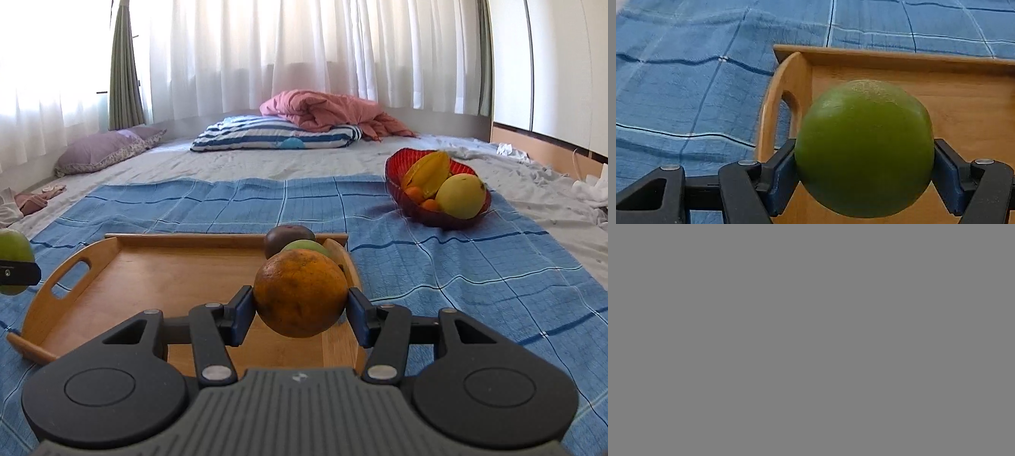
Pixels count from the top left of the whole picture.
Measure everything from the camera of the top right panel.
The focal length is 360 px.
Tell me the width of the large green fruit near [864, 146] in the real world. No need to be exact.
52 millimetres
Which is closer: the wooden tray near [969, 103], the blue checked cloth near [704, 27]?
The wooden tray
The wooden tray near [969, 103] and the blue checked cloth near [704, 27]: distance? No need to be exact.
330 millimetres
